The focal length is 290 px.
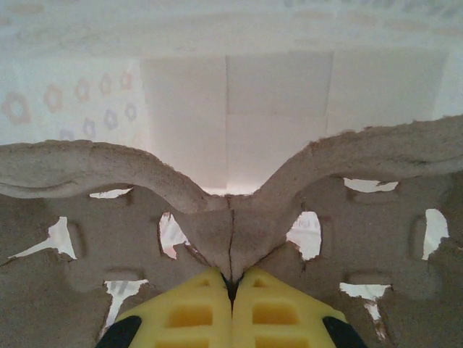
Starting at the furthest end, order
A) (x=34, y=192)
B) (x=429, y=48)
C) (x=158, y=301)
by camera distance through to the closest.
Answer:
1. (x=429, y=48)
2. (x=34, y=192)
3. (x=158, y=301)

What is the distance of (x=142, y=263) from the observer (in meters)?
0.109

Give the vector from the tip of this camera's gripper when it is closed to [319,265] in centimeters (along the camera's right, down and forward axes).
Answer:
(3.1, -0.4, 0.8)

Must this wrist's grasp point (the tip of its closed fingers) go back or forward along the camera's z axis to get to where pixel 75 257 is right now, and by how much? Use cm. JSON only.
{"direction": "forward", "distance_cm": 1.9}

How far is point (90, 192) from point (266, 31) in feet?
0.520

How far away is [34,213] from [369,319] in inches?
4.96

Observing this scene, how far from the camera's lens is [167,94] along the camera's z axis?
8.93 inches

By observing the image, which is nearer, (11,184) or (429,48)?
(11,184)

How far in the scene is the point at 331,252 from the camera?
0.101 metres

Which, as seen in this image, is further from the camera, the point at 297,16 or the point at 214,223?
the point at 297,16

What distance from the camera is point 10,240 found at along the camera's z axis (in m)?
0.100

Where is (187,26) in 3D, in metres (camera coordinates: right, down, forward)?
(-0.031, -0.105, 0.198)

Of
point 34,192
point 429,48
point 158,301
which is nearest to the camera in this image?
point 158,301

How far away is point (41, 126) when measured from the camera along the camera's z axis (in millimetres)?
242

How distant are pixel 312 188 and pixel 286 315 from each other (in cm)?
4.0

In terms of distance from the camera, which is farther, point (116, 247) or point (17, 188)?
point (116, 247)

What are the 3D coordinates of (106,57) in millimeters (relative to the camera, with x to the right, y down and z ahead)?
(-95, -90, 214)

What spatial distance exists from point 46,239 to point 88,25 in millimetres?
163

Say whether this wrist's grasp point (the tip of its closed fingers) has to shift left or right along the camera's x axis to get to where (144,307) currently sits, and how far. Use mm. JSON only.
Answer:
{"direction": "left", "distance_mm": 21}

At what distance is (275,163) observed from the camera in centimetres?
23.4

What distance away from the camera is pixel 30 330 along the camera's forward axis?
100 mm

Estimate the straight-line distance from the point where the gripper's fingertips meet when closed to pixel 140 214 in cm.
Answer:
4.1

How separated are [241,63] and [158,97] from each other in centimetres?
7.4

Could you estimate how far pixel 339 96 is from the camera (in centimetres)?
20.2

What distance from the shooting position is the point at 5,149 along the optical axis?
0.079 metres

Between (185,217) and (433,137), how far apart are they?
7.0cm

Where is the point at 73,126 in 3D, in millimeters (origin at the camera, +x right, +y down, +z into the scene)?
(-136, -44, 242)
